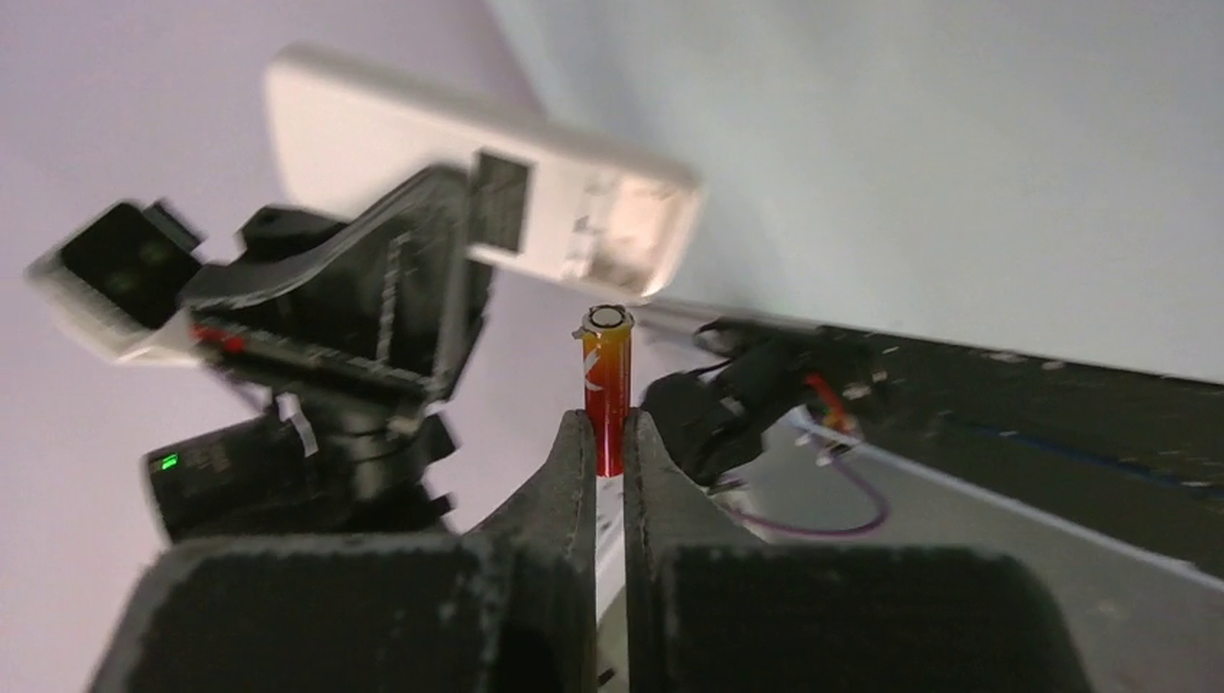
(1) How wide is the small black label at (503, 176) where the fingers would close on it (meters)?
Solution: 0.017 meters
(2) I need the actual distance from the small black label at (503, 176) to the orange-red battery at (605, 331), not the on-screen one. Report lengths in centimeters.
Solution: 9.0 centimeters
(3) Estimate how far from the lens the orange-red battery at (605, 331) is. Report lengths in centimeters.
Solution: 11.9 centimeters
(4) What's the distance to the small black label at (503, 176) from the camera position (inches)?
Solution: 7.4 inches
